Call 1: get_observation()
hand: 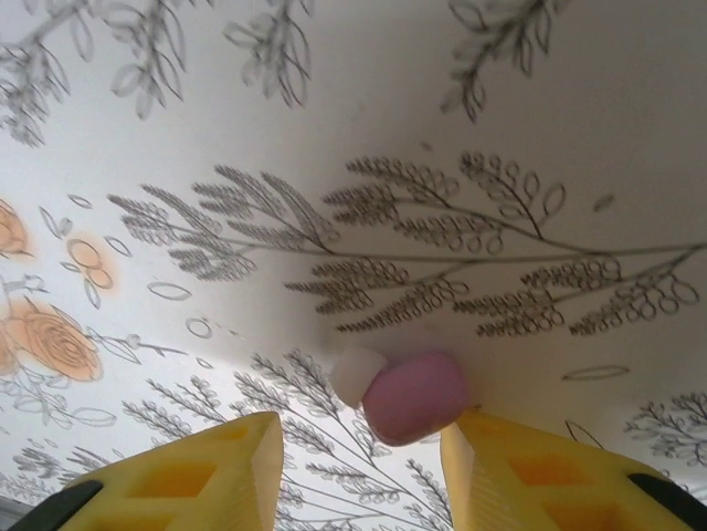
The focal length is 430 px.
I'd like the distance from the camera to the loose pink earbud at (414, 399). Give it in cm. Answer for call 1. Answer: Maybe 8.2 cm.
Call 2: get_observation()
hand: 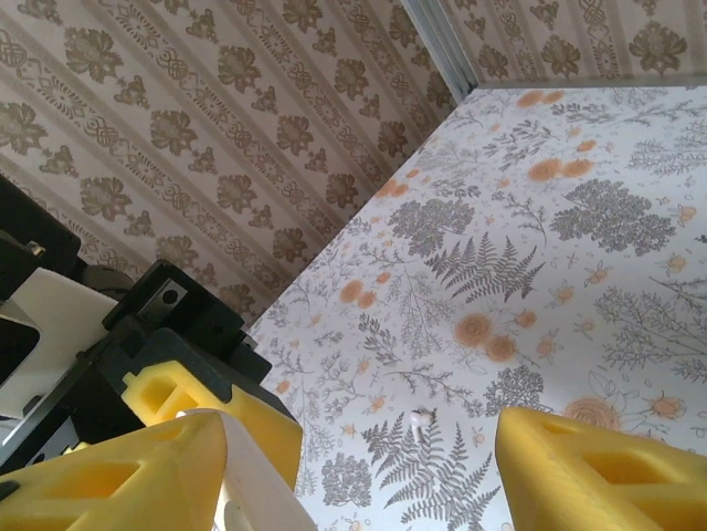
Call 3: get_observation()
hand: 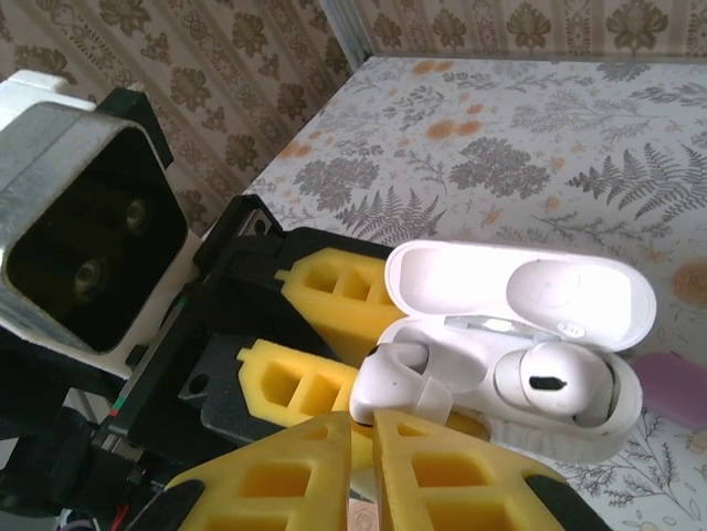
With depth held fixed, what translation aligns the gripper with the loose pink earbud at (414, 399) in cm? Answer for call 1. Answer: Needs 1.0 cm to the right and 1.4 cm up to point at the loose pink earbud at (414, 399).
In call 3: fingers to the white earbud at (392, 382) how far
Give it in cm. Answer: The gap is 1.2 cm.
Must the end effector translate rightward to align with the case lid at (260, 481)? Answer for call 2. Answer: no
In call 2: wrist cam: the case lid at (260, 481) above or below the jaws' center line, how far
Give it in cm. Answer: Nudge it 1.3 cm down.
